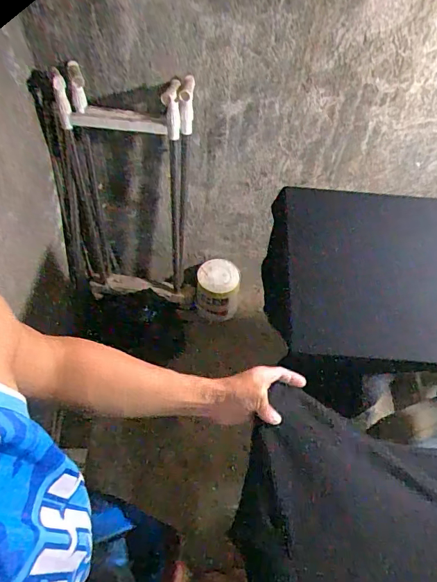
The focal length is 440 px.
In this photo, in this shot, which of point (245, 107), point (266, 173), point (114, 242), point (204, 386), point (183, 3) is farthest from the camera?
point (114, 242)

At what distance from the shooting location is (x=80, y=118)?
1279mm

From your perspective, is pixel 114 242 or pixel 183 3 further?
pixel 114 242

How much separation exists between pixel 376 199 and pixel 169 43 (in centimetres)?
65.2

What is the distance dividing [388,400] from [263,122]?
102.9 cm

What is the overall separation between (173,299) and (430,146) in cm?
104.0

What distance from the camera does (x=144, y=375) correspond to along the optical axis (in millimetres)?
565

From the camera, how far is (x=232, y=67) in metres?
1.11

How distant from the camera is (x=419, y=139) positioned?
123.6 cm

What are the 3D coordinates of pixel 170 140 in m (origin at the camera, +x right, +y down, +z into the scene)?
(-0.135, -0.428, 1.233)

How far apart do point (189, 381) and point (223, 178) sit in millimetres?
938

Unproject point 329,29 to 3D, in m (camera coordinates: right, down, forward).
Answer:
(0.258, -0.611, 1.016)

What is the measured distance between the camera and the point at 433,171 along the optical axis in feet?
4.31

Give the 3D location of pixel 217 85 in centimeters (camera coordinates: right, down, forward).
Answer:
(-0.3, -54.6, 115.6)

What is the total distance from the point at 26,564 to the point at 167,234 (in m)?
1.35

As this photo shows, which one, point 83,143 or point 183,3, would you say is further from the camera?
point 83,143

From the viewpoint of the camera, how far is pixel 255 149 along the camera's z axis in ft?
4.30

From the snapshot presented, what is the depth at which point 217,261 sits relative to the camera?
1.63 m

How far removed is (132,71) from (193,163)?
1.020ft

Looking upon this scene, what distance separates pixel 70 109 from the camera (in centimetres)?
120.9

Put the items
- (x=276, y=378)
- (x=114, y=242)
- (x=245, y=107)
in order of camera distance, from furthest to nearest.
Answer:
1. (x=114, y=242)
2. (x=245, y=107)
3. (x=276, y=378)

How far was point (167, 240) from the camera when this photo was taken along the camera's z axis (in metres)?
1.61

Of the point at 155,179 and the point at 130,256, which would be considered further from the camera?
the point at 130,256
